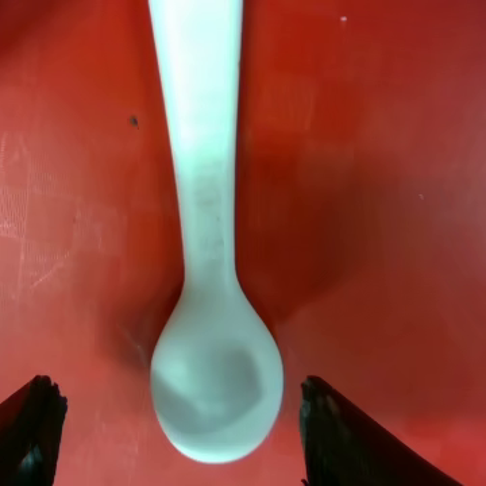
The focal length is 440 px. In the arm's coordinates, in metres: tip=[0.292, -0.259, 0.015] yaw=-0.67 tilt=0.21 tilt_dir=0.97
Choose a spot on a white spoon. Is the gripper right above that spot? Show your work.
White spoon: at (215, 362)
Going straight down, the gripper lands at: (178, 364)
Offset right in the image ≈ 0.009 m
Offset up in the image ≈ 0.001 m
Image right, in the arm's axes = (cos(yaw), sin(yaw)) = (cos(-0.67), sin(-0.67)) = (0.784, -0.621)
Image up, in the arm's axes = (-sin(yaw), cos(yaw)) = (0.621, 0.784)
Move = offset right × image right + offset up × image up = 0.009 × (0.784, -0.621) + 0.001 × (0.621, 0.784) = (0.008, -0.005) m
Target = tip + move = (0.292, -0.259) + (0.008, -0.005) = (0.300, -0.264) m
Length of the move = √(0.008² + (-0.005)²) = 0.009 m
Lined up (within 0.02 m)? 0.009 < 0.02, so yes
